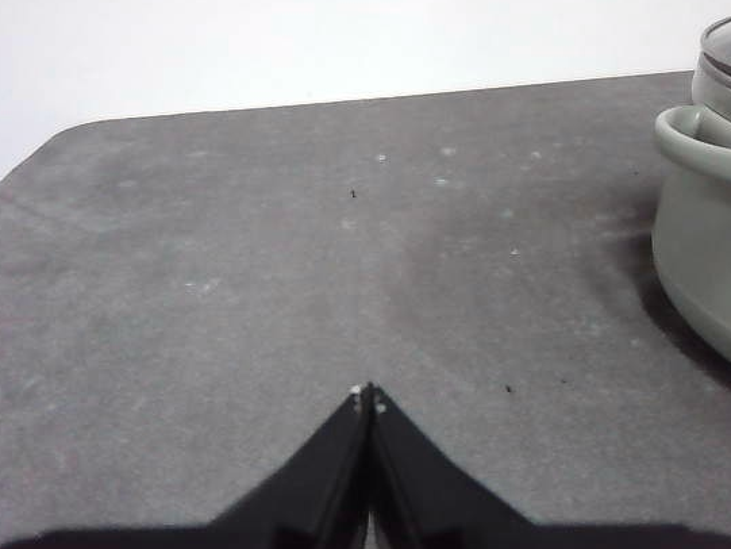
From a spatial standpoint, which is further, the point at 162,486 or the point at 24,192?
the point at 24,192

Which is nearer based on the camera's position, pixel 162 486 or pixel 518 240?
pixel 162 486

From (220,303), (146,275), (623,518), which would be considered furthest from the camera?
(146,275)

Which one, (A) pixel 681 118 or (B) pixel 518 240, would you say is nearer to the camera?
(A) pixel 681 118

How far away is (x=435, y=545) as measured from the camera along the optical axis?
0.221 feet

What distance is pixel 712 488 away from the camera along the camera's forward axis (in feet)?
0.81

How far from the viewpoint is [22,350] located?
366 mm

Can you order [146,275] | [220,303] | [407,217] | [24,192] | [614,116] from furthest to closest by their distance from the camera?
[614,116], [24,192], [407,217], [146,275], [220,303]

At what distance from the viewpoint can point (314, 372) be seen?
0.33 metres

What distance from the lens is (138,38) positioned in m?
0.71

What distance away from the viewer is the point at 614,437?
274 mm

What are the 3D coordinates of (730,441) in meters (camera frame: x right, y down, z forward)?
(0.159, 0.073, 0.266)

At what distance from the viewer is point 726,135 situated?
0.26 metres

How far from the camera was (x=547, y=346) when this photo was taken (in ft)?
1.09

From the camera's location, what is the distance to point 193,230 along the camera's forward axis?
0.48m

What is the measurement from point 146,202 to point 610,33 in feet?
1.88

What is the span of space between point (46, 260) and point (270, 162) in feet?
0.73

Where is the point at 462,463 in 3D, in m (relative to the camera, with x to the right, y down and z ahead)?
(0.043, 0.083, 0.268)

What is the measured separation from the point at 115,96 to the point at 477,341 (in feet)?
1.95

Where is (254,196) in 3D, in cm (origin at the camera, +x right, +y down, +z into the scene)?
(-9.6, -6.7, 53.1)

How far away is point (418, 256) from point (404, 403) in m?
0.15

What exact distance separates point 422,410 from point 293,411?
0.209ft

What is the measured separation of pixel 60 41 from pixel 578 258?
627 mm
